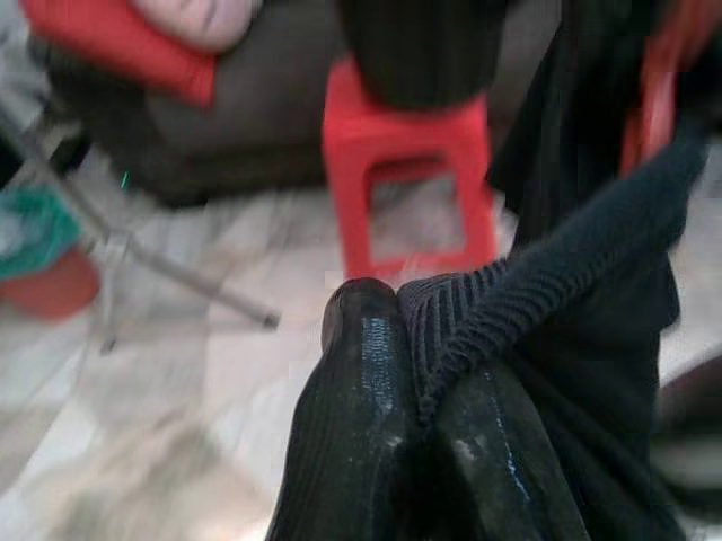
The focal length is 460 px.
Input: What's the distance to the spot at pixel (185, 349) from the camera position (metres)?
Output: 0.970
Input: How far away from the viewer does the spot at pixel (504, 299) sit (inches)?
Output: 2.7
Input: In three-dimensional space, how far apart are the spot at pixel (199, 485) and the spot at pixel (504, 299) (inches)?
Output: 34.0
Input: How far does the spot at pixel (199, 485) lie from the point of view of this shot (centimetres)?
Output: 78.8
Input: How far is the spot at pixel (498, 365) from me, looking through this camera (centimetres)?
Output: 6.3
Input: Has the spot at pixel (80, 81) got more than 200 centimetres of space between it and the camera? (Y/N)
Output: N
